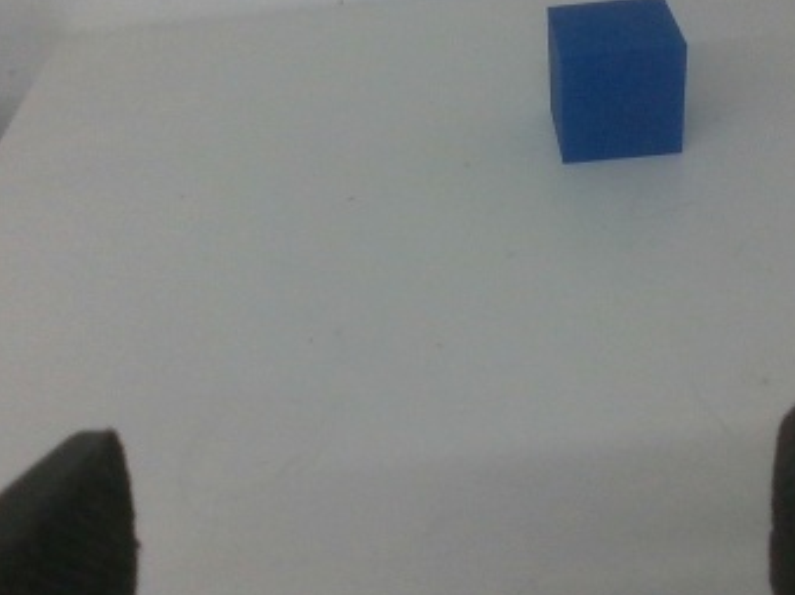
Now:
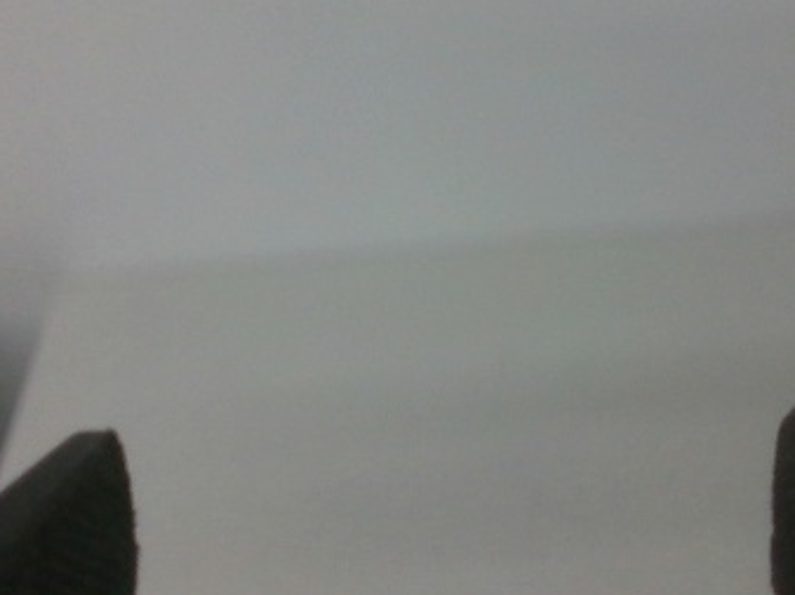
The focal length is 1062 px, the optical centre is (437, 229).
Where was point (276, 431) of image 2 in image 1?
[291, 143]
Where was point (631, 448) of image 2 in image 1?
[737, 134]
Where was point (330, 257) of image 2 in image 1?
[365, 3]
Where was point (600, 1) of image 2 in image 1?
out of view
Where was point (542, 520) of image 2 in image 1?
[622, 202]
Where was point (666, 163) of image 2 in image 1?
out of view
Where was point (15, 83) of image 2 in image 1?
out of view
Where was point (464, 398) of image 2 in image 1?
[523, 104]
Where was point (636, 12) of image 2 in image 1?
out of view
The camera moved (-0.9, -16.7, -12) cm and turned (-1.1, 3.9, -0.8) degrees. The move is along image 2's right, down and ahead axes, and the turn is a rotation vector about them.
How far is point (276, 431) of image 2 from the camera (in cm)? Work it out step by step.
Same point in image 1: (291, 143)
Lens distortion: small
Without the rotation = (291, 143) rotated by (1.1, -3.9, 0.8) degrees = (218, 119)
Parallax in y = 119 − 431 = -312 px
Pixels from centre = 119 − 229 = -110 px
Depth = (focal length × move down − pixels from centre × move ahead) / parallax = (1062 × (-16.7) − (-110) × (-12)) / (-312) = (-17735.4 − 1320) / (-312) = -19055.4 / (-312) = 61.1 cm
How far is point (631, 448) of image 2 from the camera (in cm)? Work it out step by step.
Same point in image 1: (737, 134)
Lens distortion: small
Without the rotation = (737, 134) rotated by (1.1, -3.9, 0.8) degrees = (662, 119)
Parallax in y = 119 − 448 = -329 px
Pixels from centre = 119 − 229 = -110 px
Depth = (focal length × move down − pixels from centre × move ahead) / parallax = (1062 × (-16.7) − (-110) × (-12)) / (-329) = (-17735.4 − 1320) / (-329) = -19055.4 / (-329) = 57.9 cm
